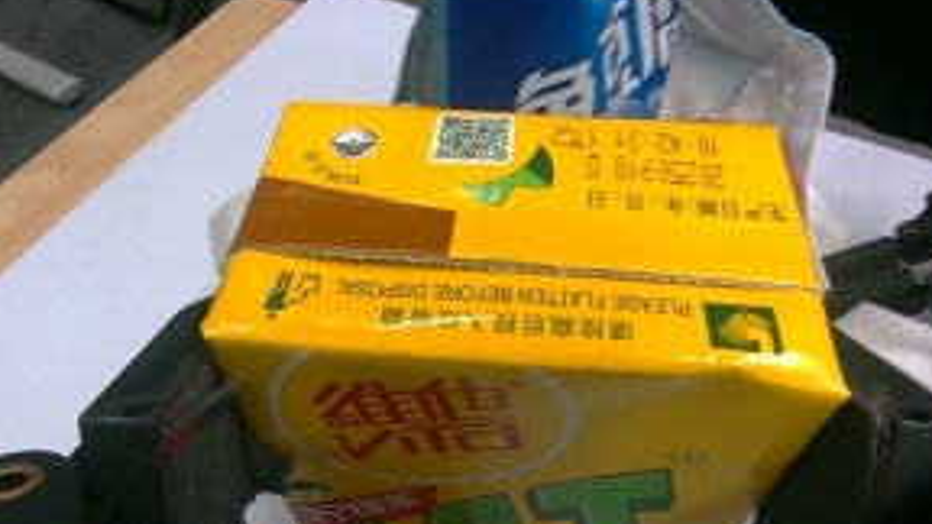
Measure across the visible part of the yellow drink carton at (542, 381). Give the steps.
True span ~ 6.7 cm
Opposite edges: (219, 364), (846, 397)
Apparent span = sqrt((846 - 219)**2 + (397 - 364)**2) = 628 px
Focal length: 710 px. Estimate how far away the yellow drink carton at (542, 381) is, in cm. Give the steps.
Distance from the camera = focal length * true span / apparent span = 710 * 6.7 / 628 = 7.6 cm
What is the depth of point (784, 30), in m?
0.307
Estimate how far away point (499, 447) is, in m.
0.087
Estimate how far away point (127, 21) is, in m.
1.632
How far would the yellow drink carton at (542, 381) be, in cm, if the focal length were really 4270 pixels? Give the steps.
Distance from the camera = focal length * true span / apparent span = 4270 * 6.7 / 628 = 45.6 cm
